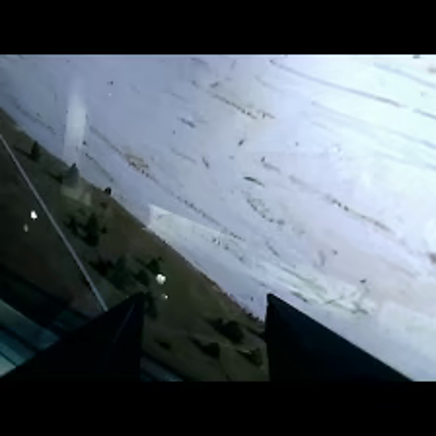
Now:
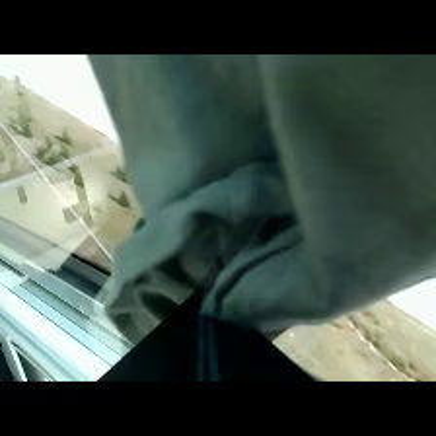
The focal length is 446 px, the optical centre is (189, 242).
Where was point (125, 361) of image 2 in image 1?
on the gripper
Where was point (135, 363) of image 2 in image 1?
on the gripper
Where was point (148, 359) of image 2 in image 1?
on the gripper
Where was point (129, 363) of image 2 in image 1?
on the gripper
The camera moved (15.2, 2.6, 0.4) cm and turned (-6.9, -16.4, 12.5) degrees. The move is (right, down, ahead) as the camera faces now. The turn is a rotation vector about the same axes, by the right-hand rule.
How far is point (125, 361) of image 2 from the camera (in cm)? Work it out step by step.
In image 1: it moves with the camera, so can't triangulate
Estimated depth ~ 11.0 cm
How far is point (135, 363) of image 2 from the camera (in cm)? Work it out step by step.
In image 1: it moves with the camera, so can't triangulate
Estimated depth ~ 10.9 cm
